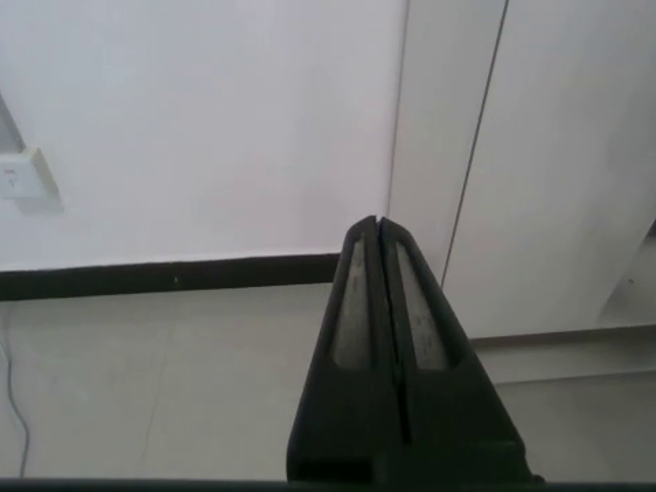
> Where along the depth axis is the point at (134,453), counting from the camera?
~661 millimeters
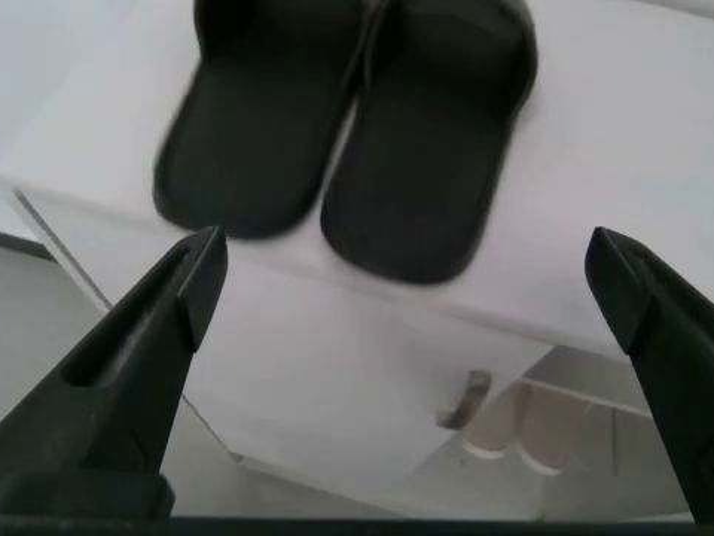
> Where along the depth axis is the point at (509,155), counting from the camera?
~249 millimeters
